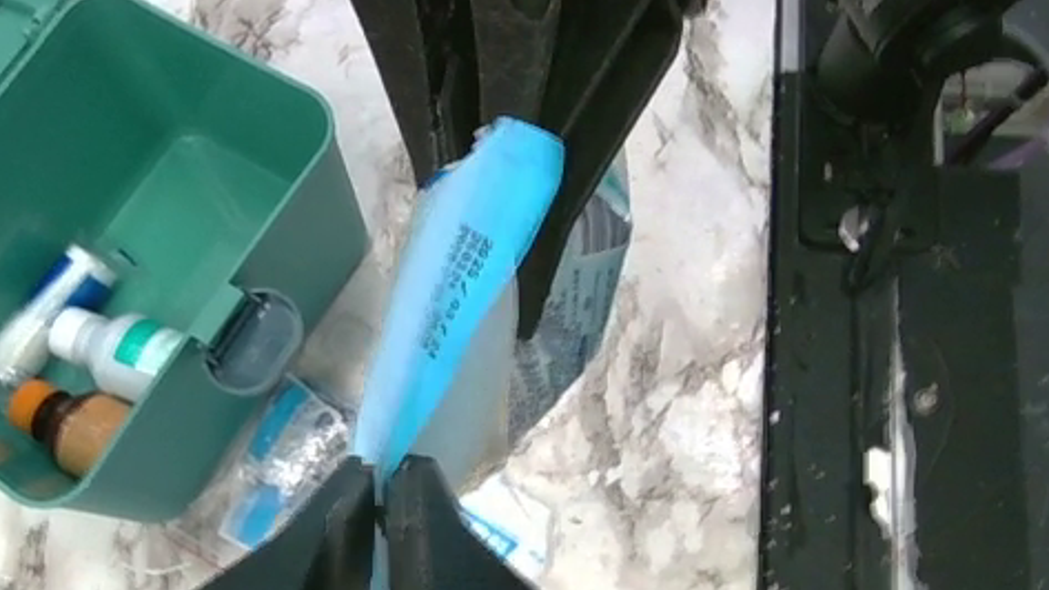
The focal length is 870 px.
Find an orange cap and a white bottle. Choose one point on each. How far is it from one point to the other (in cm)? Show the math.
Orange cap: at (29, 398), depth ≈ 45.4 cm
White bottle: at (123, 349), depth ≈ 44.5 cm
Difference across the image ≈ 5.8 cm
Depth difference = 45.4 - 44.5 = 0.9 cm
Total distance = sqrt(difference across the image^2 + depth difference^2) = sqrt(5.8^2 + 0.9^2) = 5.9 cm
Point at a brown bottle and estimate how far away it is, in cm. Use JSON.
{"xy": [74, 426], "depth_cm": 43.8}
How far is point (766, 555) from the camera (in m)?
0.43
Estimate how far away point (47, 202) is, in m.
0.47
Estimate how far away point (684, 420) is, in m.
0.45
